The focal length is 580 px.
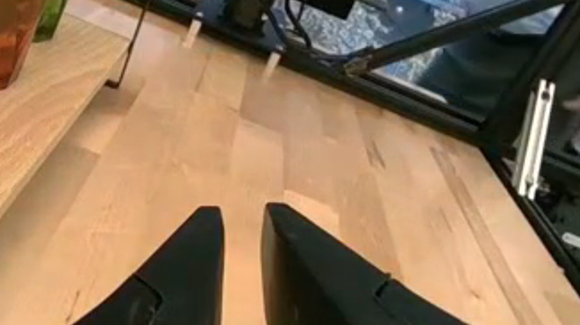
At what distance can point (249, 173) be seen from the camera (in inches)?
19.33

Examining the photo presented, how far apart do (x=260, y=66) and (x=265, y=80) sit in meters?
0.047

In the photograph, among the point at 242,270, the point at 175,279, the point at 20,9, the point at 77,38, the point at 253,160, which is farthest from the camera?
the point at 253,160

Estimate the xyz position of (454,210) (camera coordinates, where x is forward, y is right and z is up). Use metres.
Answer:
(0.620, 0.162, -0.047)

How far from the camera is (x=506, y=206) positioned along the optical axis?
696mm

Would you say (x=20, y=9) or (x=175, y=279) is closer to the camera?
(x=175, y=279)

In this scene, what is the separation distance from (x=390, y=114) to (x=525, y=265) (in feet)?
0.947

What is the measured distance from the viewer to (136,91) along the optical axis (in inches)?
20.56

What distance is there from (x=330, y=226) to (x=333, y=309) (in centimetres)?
41.1

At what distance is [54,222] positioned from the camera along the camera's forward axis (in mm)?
323

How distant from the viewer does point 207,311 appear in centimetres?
6.7

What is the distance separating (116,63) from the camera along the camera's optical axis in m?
0.436

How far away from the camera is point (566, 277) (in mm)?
610

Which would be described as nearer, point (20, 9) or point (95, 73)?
point (20, 9)

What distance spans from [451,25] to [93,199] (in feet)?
1.889

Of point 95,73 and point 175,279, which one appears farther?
point 95,73

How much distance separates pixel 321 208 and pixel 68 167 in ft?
0.700

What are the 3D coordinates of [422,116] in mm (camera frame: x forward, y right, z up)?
(831, 177, 65)

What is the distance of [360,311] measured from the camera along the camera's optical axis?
0.067m

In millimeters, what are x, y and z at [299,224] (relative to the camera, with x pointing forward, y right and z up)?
(95, 1, -10)

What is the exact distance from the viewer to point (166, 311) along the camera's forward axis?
64mm

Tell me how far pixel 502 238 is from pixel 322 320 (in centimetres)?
58.1

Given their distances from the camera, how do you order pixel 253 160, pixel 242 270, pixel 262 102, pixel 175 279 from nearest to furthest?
1. pixel 175 279
2. pixel 242 270
3. pixel 253 160
4. pixel 262 102
